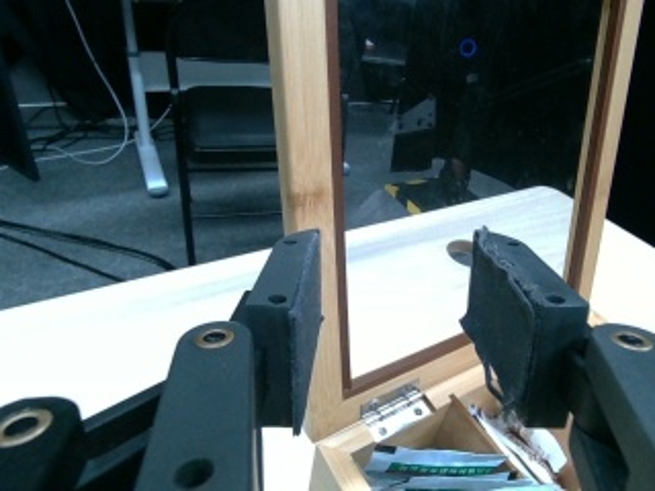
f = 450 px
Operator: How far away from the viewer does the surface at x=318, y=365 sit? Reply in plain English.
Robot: The camera is 20.4 cm from the surface at x=318, y=365.
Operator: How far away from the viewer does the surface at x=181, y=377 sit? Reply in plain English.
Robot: The camera is 6.2 cm from the surface at x=181, y=377.
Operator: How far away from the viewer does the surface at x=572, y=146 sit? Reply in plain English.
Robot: The camera is 25.6 cm from the surface at x=572, y=146.
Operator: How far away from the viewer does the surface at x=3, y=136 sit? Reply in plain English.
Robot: The camera is 138.9 cm from the surface at x=3, y=136.
